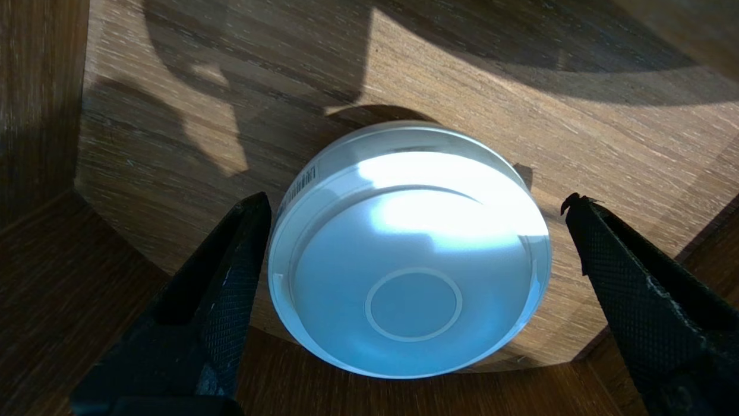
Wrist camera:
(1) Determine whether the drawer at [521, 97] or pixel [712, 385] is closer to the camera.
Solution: Pixel [712, 385].
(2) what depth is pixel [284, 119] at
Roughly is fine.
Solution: Roughly 137mm.
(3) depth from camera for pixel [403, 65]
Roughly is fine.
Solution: Roughly 130mm.
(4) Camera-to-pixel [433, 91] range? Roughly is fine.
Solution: Roughly 134mm.
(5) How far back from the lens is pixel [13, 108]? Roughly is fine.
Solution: Roughly 106mm.
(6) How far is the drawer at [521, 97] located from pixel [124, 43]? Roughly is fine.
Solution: Roughly 134mm.
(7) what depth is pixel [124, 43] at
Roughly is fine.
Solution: Roughly 124mm.
